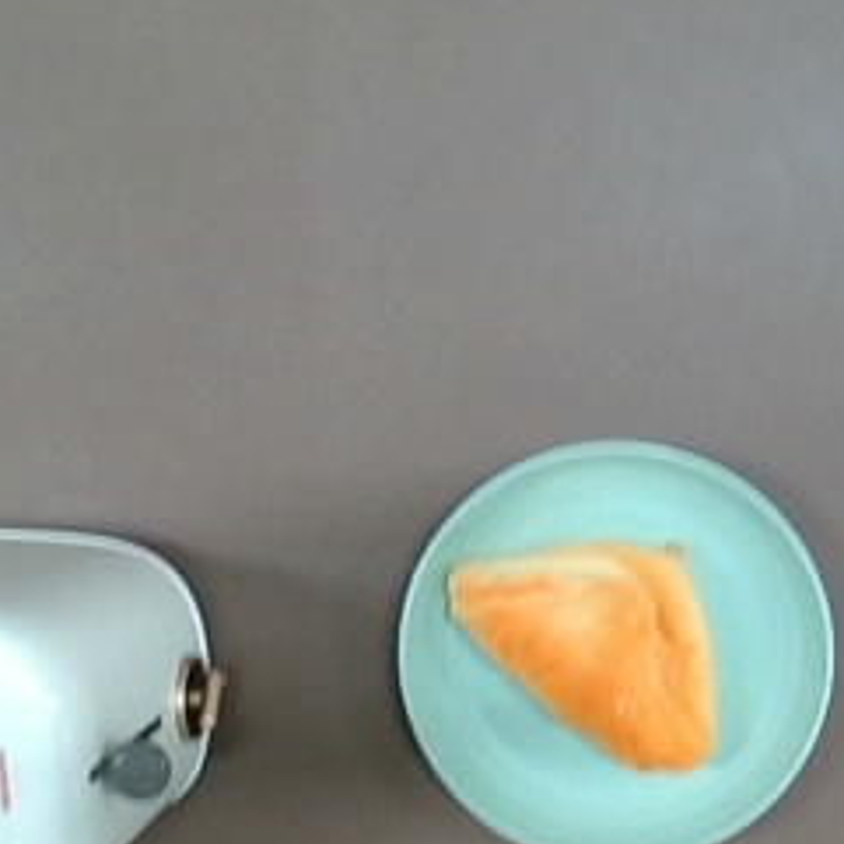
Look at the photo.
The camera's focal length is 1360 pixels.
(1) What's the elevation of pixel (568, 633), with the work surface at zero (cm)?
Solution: 4.5
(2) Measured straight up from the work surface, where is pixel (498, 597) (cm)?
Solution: 3.5
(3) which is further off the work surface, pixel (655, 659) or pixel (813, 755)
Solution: pixel (655, 659)
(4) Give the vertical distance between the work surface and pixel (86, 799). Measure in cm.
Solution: 14.9
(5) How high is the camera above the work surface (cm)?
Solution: 62.4
